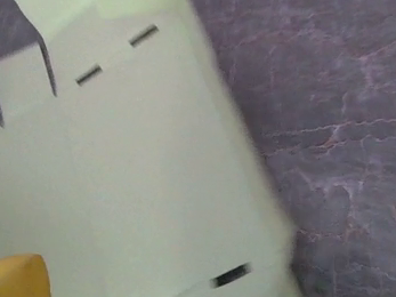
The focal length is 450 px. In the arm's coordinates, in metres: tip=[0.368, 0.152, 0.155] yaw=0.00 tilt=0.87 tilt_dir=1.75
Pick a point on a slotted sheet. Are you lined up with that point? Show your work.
Slotted sheet: pixel (129, 191)
Where the gripper would land if lowered straight down: (305, 284)
Error right in the picture ≈ -0.091 m
Error up in the picture ≈ 0.046 m
Picture right, in the arm's axes = (cos(yaw), sin(yaw)) = (cos(0.00), sin(0.00)) = (1.000, 0.000)
Picture up, in the arm's axes = (-sin(yaw), cos(yaw)) = (0.000, 1.000)
Move = error right * picture right + error up * picture up = -0.091 * (1.000, 0.000) + 0.046 * (0.000, 1.000) = (-0.091, 0.046) m
New position = tip + move = (0.368, 0.152) + (-0.091, 0.046) = (0.277, 0.198) m
Length of the move = sqrt((-0.091)^2 + 0.046^2) = 0.102 m
Lined up (within 0.02 m)? 0.102 >= 0.02, so no
